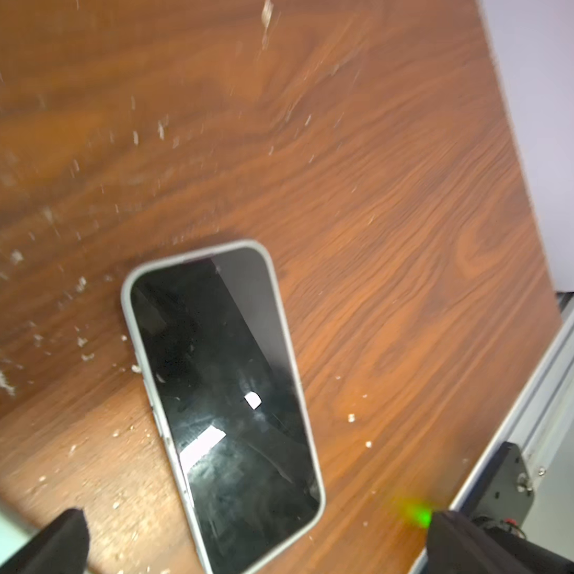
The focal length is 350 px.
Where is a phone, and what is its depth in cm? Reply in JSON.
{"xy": [224, 412], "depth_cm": 17.8}
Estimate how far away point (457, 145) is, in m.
0.28
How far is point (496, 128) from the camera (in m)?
0.32
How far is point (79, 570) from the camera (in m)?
0.09
